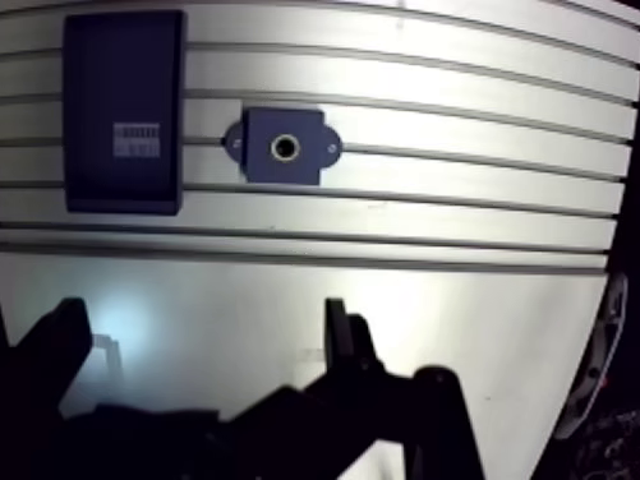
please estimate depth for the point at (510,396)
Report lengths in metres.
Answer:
0.631 m
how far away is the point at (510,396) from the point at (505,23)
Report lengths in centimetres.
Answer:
48.7 cm
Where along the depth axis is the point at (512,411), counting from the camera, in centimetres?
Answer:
64.2 cm
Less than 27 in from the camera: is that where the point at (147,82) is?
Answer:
yes
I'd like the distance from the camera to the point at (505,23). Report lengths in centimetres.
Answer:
47.4 cm
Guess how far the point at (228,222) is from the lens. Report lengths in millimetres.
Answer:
526 mm
